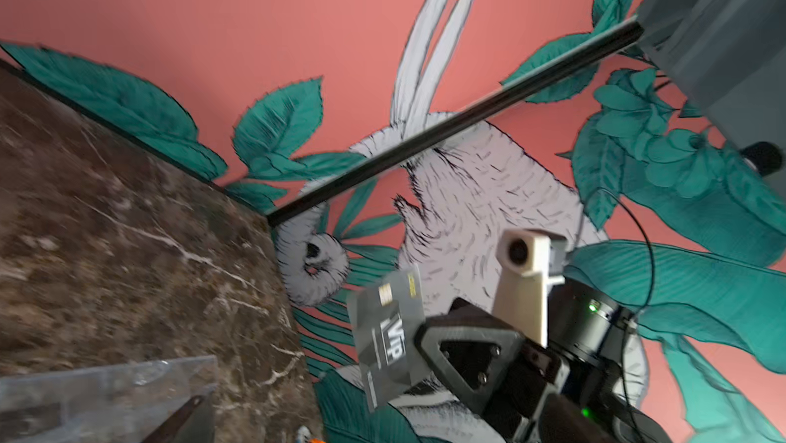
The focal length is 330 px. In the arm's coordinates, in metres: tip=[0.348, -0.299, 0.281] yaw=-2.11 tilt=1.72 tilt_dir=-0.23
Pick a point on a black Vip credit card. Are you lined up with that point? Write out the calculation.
Black Vip credit card: at (387, 315)
Spot straight below the gripper: below the image
Offset right in the image ~ 0.022 m
Offset up in the image ~ 0.119 m
Image right, in the arm's axes = (cos(yaw), sin(yaw)) = (cos(-2.11), sin(-2.11)) = (-0.513, -0.858)
Image up, in the arm's axes = (-sin(yaw), cos(yaw)) = (0.858, -0.513)
Move = offset right * image right + offset up * image up = 0.022 * (-0.513, -0.858) + 0.119 * (0.858, -0.513) = (0.091, -0.080) m
Goal = tip + move = (0.348, -0.299) + (0.091, -0.080) = (0.439, -0.379) m
Length of the move = sqrt(0.091**2 + (-0.080)**2) = 0.121 m
Lined up (within 0.02 m)? 0.121 >= 0.02, so no
